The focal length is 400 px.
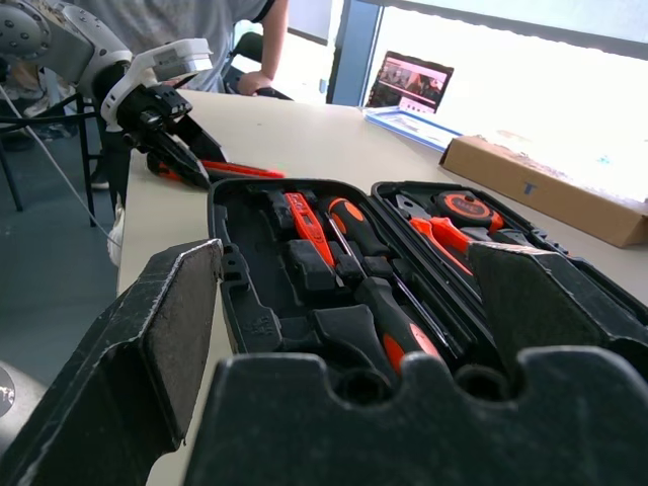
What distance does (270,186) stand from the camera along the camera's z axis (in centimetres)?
34.0

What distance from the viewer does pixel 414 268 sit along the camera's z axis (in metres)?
0.283

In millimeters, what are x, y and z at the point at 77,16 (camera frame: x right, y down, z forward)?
(-212, -198, 349)

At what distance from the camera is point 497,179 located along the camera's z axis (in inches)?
20.94

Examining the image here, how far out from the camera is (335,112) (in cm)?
77.9

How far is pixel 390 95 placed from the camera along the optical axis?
4.059ft

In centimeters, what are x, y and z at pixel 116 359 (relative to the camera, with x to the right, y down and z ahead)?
(-2.9, 1.7, 5.7)

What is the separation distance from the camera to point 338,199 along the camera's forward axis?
34.8 centimetres

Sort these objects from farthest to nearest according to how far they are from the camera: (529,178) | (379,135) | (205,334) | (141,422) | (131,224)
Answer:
(379,135)
(529,178)
(131,224)
(205,334)
(141,422)

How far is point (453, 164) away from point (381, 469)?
578 mm

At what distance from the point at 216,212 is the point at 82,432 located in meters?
0.255

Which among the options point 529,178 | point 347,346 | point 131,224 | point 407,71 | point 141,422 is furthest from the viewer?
point 407,71

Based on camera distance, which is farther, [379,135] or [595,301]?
[379,135]

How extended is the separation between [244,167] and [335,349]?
25.1 centimetres

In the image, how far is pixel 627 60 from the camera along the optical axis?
2.225ft

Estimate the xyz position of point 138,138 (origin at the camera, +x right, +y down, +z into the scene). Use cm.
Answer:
(-16.9, -9.6, 37.3)

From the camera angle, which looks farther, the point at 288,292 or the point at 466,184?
the point at 466,184

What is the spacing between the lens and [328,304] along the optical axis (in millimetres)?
258

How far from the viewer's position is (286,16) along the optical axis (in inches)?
39.63

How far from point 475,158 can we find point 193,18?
0.729m

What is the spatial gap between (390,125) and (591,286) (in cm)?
67.8

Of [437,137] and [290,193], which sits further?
[437,137]

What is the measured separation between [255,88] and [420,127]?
54.3cm
